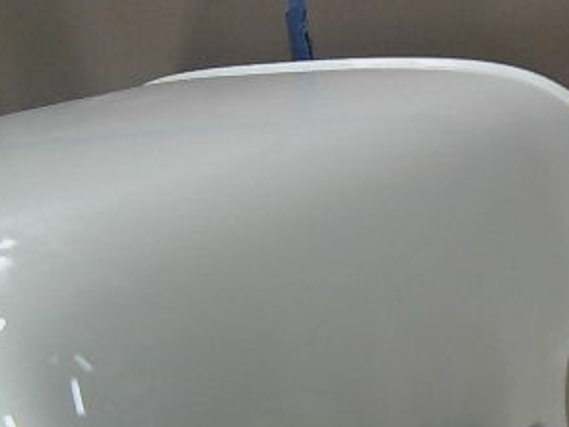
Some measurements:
Input: For the log: distance between the point at (319, 101) and the point at (385, 323)?
(1) 7 centimetres (2) 13 centimetres
Output: 1
Input: What distance is the point at (397, 156) from the camera at?
(1) 52 centimetres (2) 30 centimetres (3) 18 centimetres
Output: 3
Input: Seen from the camera, which is farther off, the point at (402, 218) or the point at (247, 0)?
(1) the point at (247, 0) (2) the point at (402, 218)
Output: 1
Input: Please give distance of the point at (397, 156) from the point at (247, 0).
(1) 7 centimetres (2) 15 centimetres
Output: 2
Input: Identify the one closer to the camera: the point at (385, 323) or the point at (319, 101).
(1) the point at (319, 101) (2) the point at (385, 323)
Output: 2
Input: How much distance lies between the point at (402, 218) and the point at (474, 297), point to point?
(1) 2 centimetres (2) 4 centimetres (3) 6 centimetres
Output: 1
Input: Quick sanity check: the point at (395, 284) more than 30 centimetres out from the camera?
(1) No (2) Yes
Output: 1
